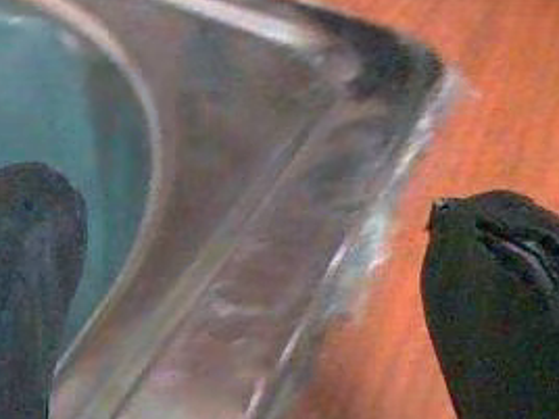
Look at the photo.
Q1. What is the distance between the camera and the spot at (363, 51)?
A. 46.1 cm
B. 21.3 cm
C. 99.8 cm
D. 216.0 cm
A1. B

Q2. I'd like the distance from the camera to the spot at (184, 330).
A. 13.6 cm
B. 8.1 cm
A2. A

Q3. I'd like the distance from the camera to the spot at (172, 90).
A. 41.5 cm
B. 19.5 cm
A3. B

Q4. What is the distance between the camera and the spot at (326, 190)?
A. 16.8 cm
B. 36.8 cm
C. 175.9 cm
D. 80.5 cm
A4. A

